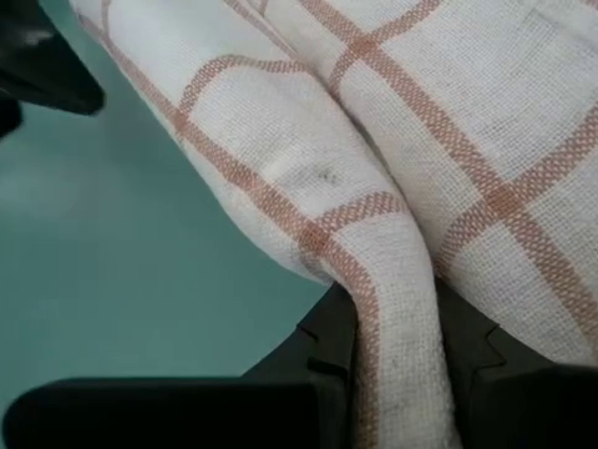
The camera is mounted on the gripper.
Which of these is closer to the viewer: the towel located at (399, 327) or point (476, 127)? The towel located at (399, 327)
Which of these is closer to the viewer: point (424, 122) or point (109, 268)? Point (424, 122)
Which of these is closer to the viewer: point (282, 312) or point (518, 227)? Point (518, 227)
Which of these is closer to the viewer: point (216, 308) or point (589, 200)? Point (589, 200)
Distance of the towel located at (399, 327) relative to point (589, 200)? 2.2 in
